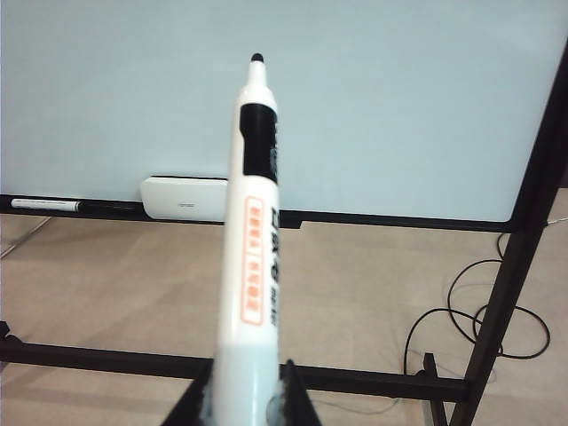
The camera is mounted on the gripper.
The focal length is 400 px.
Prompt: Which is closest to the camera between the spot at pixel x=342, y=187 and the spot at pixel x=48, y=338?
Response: The spot at pixel x=342, y=187

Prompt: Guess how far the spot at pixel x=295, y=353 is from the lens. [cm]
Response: Approximately 120.9 cm

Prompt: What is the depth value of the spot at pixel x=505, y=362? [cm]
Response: Approximately 116.1 cm

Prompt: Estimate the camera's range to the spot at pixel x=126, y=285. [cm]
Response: Approximately 150.1 cm

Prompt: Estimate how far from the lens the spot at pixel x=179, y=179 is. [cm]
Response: Approximately 55.0 cm

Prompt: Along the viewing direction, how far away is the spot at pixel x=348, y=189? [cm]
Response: Approximately 54.4 cm

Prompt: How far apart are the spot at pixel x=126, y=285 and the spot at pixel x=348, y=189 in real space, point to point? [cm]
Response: Approximately 121.4 cm

